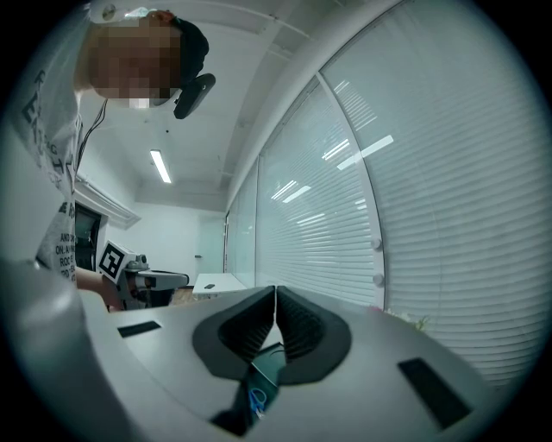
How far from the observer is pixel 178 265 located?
10.668 feet

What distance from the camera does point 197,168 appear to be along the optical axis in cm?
324.3

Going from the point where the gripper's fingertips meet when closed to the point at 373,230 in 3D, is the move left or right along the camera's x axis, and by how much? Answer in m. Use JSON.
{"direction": "right", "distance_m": 0.311}

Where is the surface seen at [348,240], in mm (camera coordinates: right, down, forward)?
(267, 70, 450)

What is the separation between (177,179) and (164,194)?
646mm

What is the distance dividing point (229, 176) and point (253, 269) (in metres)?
3.41

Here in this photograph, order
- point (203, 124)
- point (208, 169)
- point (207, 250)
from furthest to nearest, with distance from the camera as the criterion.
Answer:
1. point (207, 250)
2. point (208, 169)
3. point (203, 124)

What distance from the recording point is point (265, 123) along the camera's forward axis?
146.3cm

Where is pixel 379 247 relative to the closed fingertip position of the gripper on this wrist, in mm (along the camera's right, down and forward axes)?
(315, 24, 222)

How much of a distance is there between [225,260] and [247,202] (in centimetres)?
264.8

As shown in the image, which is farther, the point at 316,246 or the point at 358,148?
the point at 316,246

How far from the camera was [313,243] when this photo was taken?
61.5cm

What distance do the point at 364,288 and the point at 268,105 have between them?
219.7 cm

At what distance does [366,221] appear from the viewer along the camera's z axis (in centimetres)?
39.7

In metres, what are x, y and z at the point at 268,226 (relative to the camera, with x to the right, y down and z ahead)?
(-0.074, 0.041, 1.085)

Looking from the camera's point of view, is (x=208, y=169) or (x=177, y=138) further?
(x=208, y=169)

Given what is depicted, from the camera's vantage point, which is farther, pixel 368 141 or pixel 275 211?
pixel 275 211

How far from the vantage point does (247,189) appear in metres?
1.83

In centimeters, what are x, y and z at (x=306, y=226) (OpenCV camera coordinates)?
(15.3, 2.5, 67.2)

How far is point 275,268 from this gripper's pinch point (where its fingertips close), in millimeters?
852

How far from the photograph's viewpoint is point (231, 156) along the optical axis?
9.832 feet

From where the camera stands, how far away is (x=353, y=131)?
1.453 ft

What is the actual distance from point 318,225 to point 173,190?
481.0 cm

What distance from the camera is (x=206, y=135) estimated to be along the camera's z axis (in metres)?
2.22

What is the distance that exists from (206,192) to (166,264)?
2627 mm

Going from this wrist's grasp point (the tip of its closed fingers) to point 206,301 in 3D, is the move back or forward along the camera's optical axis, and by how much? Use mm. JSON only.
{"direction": "back", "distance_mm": 37}

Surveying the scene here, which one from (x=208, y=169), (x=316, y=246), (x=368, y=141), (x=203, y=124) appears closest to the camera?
(x=368, y=141)
